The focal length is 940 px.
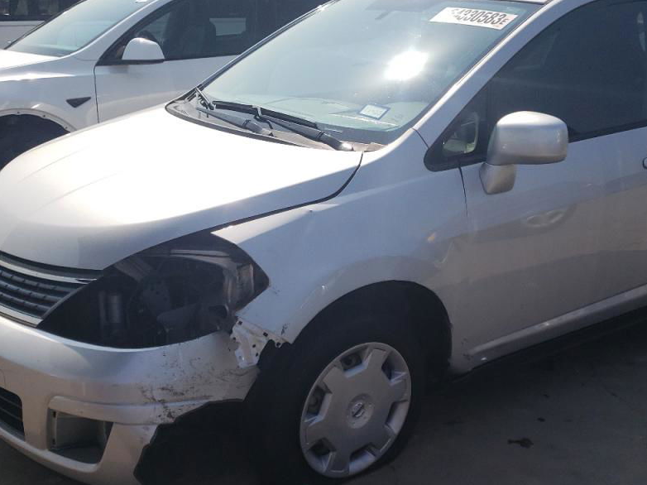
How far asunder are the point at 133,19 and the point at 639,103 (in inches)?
160

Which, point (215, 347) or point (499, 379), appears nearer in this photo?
point (215, 347)

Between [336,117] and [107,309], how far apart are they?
119 centimetres

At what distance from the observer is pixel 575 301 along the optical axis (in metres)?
3.87

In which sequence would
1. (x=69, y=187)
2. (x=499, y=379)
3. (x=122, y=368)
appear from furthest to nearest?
1. (x=499, y=379)
2. (x=69, y=187)
3. (x=122, y=368)

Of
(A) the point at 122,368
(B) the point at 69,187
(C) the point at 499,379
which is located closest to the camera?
(A) the point at 122,368

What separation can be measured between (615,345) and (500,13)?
1.89 meters

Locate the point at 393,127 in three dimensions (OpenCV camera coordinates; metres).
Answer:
(0.25, -0.41, 3.41)

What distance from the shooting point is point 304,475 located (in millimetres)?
3198

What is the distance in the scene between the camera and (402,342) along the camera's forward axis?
3.29 metres

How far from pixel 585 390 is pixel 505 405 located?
427mm

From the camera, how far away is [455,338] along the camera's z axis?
3.49 m

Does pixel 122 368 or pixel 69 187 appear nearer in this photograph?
pixel 122 368

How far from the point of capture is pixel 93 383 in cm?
281

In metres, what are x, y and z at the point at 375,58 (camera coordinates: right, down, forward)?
(0.21, -0.75, 3.86)

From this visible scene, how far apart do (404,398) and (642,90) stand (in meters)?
1.75

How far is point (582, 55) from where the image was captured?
12.7ft

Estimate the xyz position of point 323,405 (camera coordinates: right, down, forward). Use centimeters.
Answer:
(0, 55, 315)

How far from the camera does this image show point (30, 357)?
9.56 ft

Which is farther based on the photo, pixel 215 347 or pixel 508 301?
pixel 508 301

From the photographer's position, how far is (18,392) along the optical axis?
9.73ft

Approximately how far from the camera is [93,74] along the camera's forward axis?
262 inches

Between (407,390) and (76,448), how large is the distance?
1154 mm
